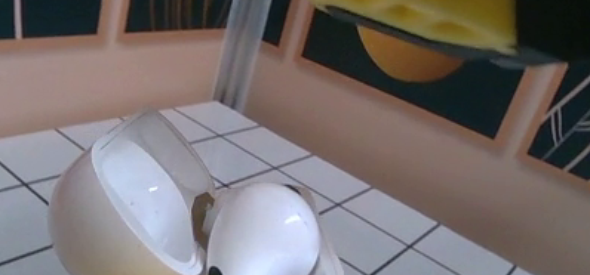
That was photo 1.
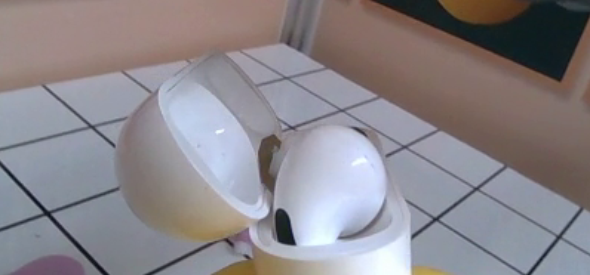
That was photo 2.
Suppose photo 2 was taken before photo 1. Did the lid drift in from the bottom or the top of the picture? The top
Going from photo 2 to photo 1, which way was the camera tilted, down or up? Up
